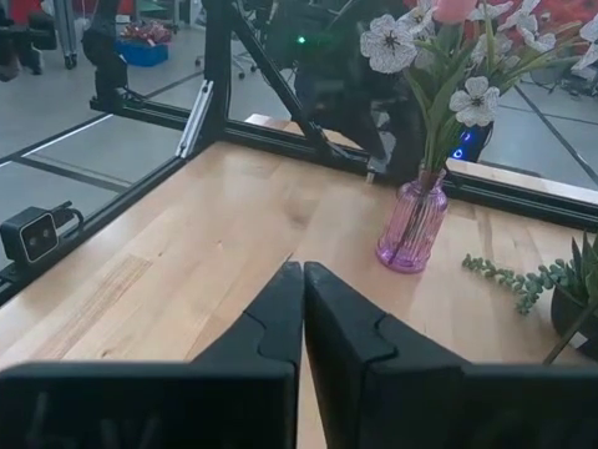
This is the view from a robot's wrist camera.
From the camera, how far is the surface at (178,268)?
It's about 0.44 m away.
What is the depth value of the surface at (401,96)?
It's about 0.50 m away.
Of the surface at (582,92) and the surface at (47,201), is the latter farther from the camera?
no
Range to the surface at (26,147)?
Looks like 2.25 m.
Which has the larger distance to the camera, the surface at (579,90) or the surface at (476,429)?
Probably the surface at (579,90).
